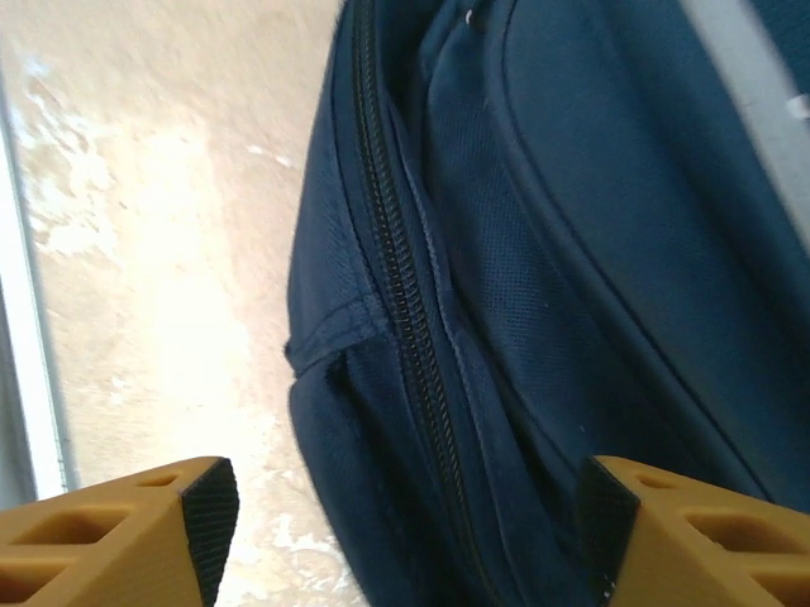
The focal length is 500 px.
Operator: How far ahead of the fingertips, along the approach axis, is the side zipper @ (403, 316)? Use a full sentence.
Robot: The remaining forward travel before the fingers are even with the side zipper @ (403, 316) is 3.1 centimeters.
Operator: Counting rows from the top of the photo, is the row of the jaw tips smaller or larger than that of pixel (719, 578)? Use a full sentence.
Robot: The row number is smaller for the jaw tips.
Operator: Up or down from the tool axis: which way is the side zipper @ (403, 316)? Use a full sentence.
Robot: In the tool frame, pointing straight at the side zipper @ (403, 316) requires the gripper to move up.
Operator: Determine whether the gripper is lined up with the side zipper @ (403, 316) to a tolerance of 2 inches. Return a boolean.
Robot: true
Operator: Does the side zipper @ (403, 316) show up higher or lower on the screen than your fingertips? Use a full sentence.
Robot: The side zipper @ (403, 316) is higher in the picture.
